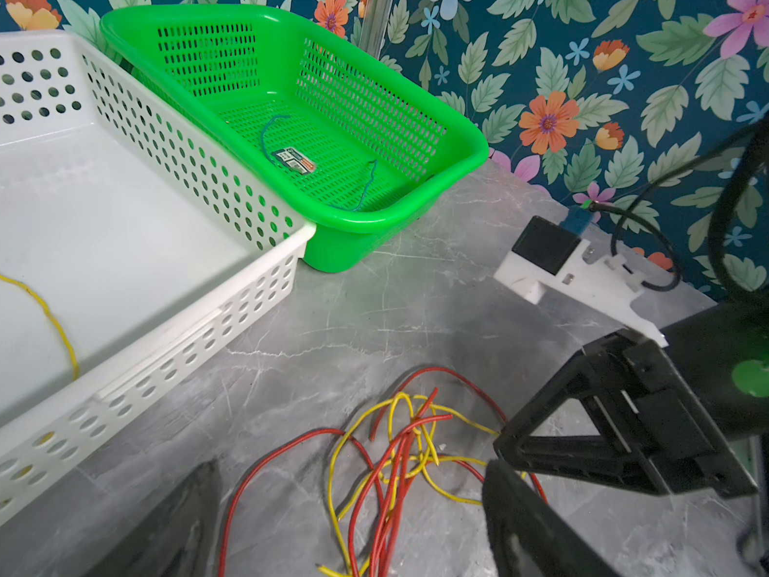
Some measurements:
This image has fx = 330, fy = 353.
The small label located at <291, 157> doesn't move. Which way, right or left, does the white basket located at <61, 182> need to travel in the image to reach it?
right

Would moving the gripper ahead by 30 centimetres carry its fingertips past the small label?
no

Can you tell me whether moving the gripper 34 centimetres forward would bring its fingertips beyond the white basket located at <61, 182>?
yes

